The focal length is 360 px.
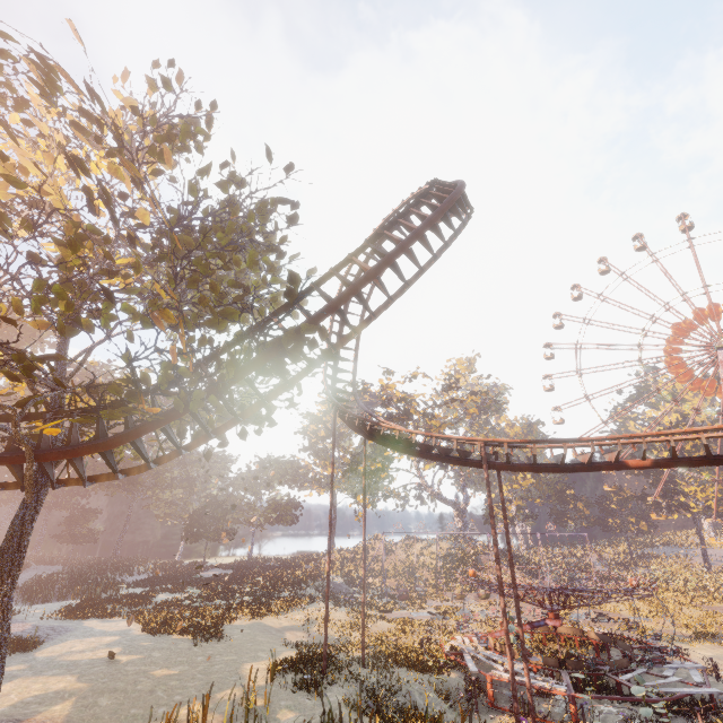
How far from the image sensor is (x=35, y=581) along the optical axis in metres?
35.8

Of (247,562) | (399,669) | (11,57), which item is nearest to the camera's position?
(11,57)

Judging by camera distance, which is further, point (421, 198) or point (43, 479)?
point (421, 198)

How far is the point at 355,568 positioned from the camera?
47.5 meters

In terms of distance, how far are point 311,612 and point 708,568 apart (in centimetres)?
5742

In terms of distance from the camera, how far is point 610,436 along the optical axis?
12477mm

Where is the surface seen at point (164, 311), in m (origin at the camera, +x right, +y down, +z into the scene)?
(-4.44, -1.13, 8.14)

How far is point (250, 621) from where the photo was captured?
23.7m

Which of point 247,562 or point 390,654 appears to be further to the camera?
point 247,562

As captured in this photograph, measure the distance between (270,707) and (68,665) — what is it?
10.2m

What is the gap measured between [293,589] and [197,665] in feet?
66.4

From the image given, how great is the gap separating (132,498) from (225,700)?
55.1 m

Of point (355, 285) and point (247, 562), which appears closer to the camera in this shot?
point (355, 285)

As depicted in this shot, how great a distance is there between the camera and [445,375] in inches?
2746

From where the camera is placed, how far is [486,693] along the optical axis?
53.4 feet

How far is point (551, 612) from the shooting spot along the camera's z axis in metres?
19.3

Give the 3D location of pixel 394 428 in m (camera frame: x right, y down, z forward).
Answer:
(1.50, 3.03, 16.31)

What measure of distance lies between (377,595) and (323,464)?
29.7 meters

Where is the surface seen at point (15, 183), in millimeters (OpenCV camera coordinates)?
(-7098, -3647, 7410)

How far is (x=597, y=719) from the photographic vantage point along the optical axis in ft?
46.0

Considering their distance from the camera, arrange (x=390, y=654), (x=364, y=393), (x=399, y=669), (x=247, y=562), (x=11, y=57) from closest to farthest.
(x=11, y=57) → (x=399, y=669) → (x=390, y=654) → (x=364, y=393) → (x=247, y=562)

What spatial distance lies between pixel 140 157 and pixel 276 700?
21581 millimetres

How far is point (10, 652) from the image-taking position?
16.9 m
